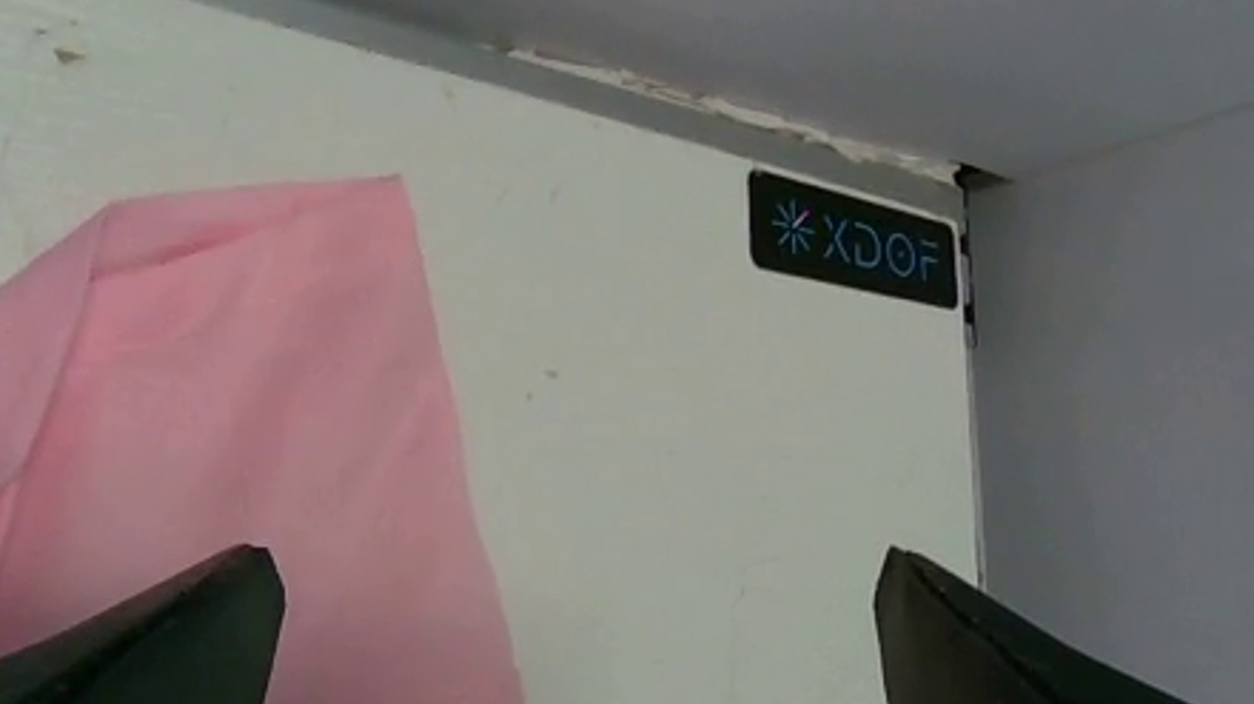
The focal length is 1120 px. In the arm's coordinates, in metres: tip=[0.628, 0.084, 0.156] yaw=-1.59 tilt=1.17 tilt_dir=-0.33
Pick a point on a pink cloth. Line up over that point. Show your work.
Pink cloth: pixel (206, 377)
Where the gripper would land: (248, 606)
Error right in the picture ≈ -0.014 m
Error up in the picture ≈ 0.052 m
Picture right, in the arm's axes = (cos(yaw), sin(yaw)) = (cos(-1.59), sin(-1.59)) = (-0.019, -1.000)
Picture up, in the arm's axes = (-sin(yaw), cos(yaw)) = (1.000, -0.019)
Move = error right × picture right + error up × picture up = -0.014 × (-0.019, -1.000) + 0.052 × (1.000, -0.019) = (0.052, 0.013) m
Goal = tip + move = (0.628, 0.084) + (0.052, 0.013) = (0.680, 0.097) m
Length of the move = √(0.052² + 0.013²) = 0.054 m
Already lined up (within 0.02 m)? 0.054 ≥ 0.02, so no
